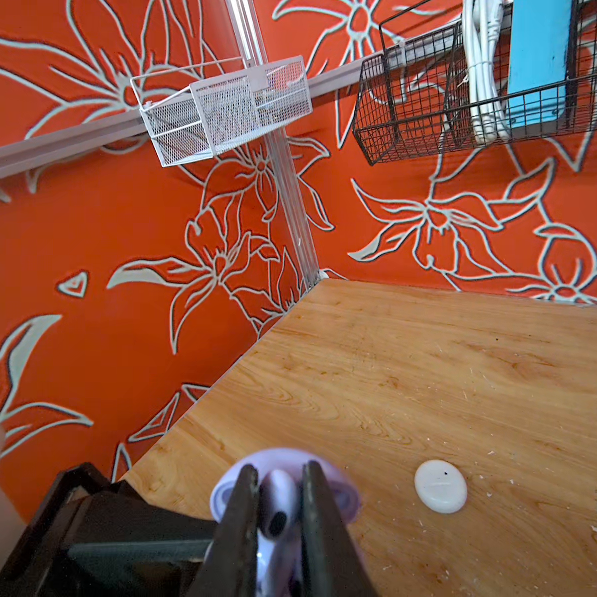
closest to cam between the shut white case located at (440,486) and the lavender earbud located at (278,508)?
the lavender earbud
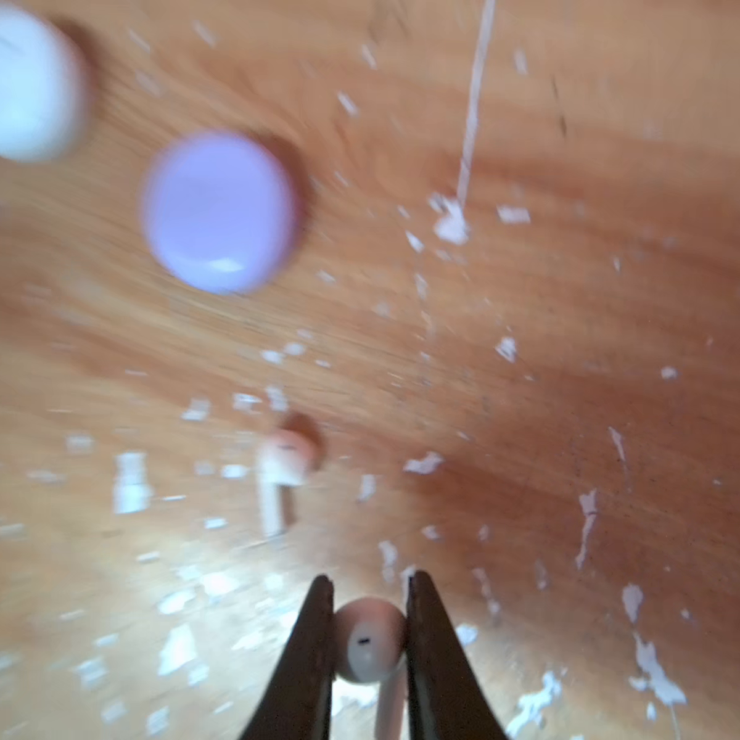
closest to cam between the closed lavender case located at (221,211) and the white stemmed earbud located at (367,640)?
the white stemmed earbud
